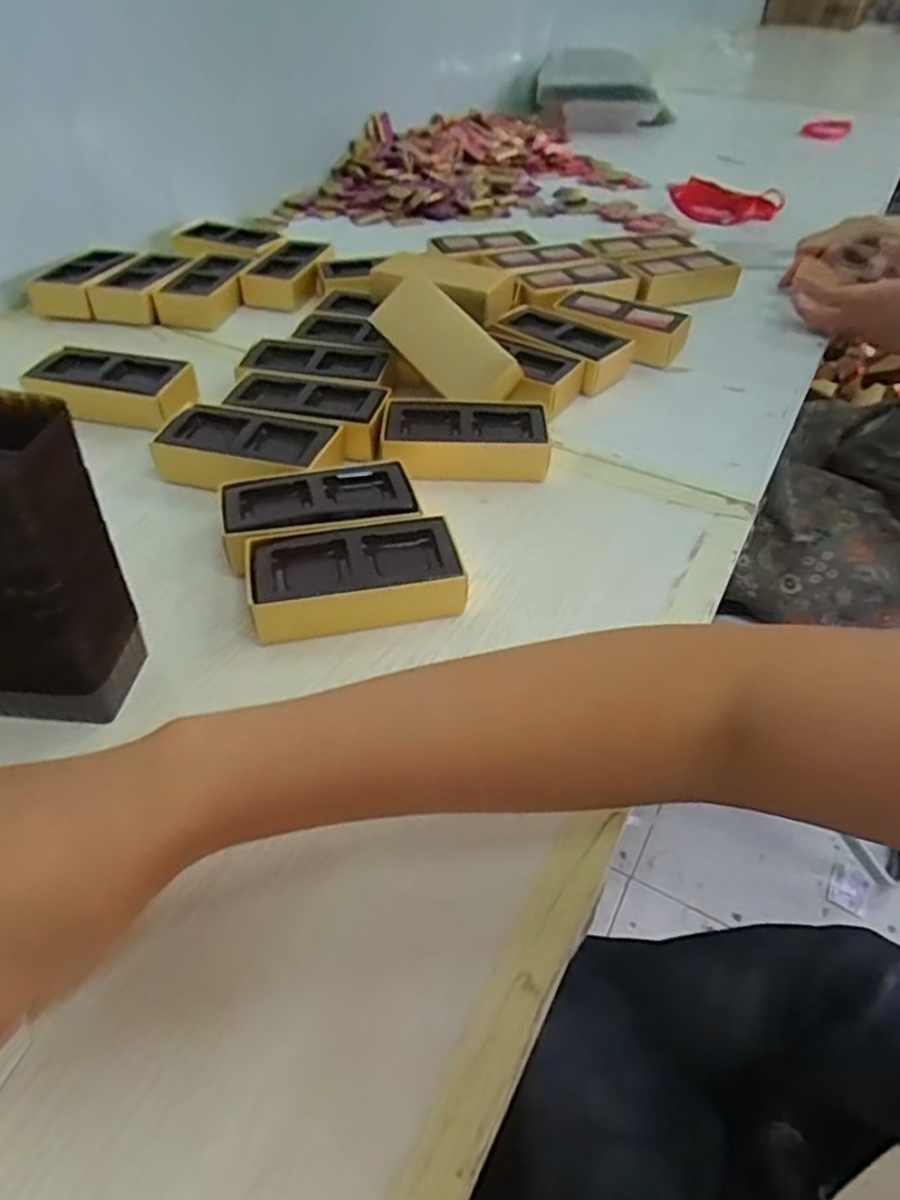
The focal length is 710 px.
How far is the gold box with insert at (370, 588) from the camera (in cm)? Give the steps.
Edge pixels: (246, 595), (462, 564)
True size ≈ 12.2 cm
Size in pixels = √((462 - 246)² + (595 - 564)²) = 218 px
Depth = focal length × true size / size in pixels = 710 × 12.2 / 218 = 39.7 cm
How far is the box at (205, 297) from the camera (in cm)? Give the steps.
Edge pixels: (153, 297), (241, 297)
True size ≈ 8.5 cm
Size in pixels = 241 - 153 = 88 px
Depth = focal length × true size / size in pixels = 710 × 8.5 / 88 = 68.6 cm
